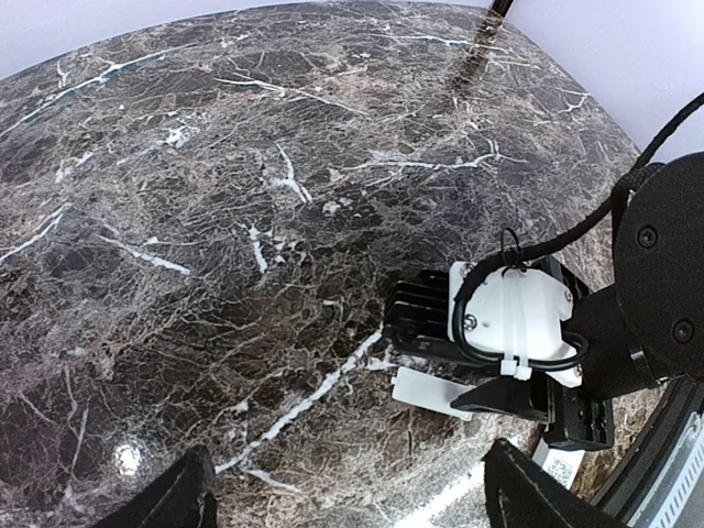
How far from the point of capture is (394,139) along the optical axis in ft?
1.19

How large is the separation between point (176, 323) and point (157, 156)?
156mm

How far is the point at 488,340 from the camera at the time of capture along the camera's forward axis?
145 mm

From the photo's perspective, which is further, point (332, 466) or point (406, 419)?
point (406, 419)

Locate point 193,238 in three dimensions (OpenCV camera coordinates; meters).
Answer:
(-0.113, -0.021, 0.269)

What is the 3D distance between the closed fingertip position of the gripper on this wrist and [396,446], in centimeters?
15.5

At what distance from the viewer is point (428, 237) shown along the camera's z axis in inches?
12.33

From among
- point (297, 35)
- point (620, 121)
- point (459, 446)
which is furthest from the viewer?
point (620, 121)

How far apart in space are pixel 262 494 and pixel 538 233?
1.096 feet

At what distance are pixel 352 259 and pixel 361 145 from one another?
0.12 meters

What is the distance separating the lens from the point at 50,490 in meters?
0.16

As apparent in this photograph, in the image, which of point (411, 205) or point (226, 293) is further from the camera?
point (411, 205)

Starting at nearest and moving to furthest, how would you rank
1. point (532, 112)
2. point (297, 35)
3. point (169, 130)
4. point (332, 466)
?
point (332, 466)
point (169, 130)
point (297, 35)
point (532, 112)

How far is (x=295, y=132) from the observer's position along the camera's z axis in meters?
0.34

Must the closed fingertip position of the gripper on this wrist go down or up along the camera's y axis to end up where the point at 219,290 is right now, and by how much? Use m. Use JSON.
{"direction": "up", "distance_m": 0.036}

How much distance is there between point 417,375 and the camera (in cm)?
25.3

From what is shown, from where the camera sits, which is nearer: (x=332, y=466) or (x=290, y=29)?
(x=332, y=466)

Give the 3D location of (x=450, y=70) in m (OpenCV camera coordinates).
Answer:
(0.148, -0.267, 0.458)

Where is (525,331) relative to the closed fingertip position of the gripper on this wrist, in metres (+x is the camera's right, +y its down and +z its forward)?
(0.078, -0.025, 0.059)

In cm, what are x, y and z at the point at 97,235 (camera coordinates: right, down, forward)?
(-19.2, -2.3, 25.3)

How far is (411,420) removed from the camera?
0.24 m

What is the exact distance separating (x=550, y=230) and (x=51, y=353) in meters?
0.46

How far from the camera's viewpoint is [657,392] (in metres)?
0.29

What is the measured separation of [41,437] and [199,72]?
1.241ft

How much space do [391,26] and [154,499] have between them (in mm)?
603

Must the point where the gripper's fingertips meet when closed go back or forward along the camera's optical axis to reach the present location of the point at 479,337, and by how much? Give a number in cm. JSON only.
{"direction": "forward", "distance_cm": 5.1}

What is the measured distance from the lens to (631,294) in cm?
7.9
